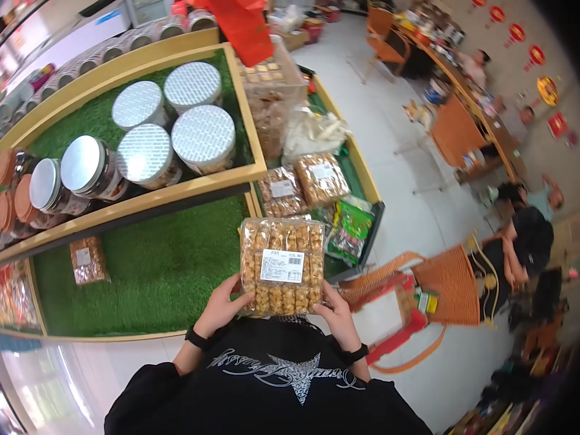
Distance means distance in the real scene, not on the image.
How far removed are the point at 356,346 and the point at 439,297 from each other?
29.66 inches

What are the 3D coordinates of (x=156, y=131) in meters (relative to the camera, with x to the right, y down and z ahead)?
(-0.202, -0.134, 0.279)

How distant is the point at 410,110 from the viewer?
200.6cm

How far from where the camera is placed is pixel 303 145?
871 mm

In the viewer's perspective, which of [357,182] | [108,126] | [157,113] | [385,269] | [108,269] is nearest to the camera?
[157,113]

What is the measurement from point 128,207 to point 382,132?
7.327ft

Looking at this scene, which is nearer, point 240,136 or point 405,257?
point 240,136

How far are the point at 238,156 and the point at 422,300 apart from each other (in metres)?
1.054

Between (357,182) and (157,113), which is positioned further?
(357,182)

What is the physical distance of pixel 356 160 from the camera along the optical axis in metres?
0.963

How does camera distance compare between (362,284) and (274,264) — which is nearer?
(274,264)

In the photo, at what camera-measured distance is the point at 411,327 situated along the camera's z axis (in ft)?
3.326

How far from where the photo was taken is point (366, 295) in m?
0.953

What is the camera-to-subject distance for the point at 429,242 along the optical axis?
1683 millimetres

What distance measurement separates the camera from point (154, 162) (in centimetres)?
27.4

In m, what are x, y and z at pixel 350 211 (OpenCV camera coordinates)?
(0.236, -0.023, 0.845)

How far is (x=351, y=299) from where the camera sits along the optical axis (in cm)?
99.4

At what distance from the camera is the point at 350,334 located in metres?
0.374

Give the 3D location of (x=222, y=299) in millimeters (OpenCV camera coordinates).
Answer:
(-123, 153, 380)

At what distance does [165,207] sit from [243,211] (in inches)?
15.34

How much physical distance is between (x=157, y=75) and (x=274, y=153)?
1.863 feet

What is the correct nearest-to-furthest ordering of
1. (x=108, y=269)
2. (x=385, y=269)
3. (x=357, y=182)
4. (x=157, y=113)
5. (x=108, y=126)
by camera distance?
(x=157, y=113), (x=108, y=126), (x=108, y=269), (x=385, y=269), (x=357, y=182)

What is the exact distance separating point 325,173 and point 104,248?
3.012 feet
